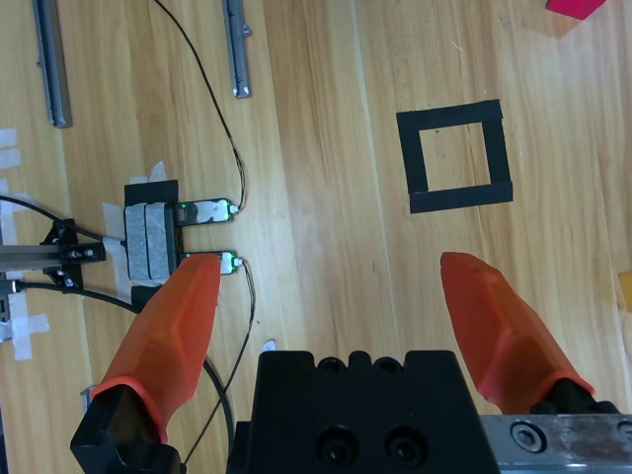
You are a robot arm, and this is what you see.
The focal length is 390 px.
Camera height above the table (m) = 0.387
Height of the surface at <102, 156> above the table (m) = 0.000
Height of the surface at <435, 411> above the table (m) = 0.316
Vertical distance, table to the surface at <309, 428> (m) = 0.319
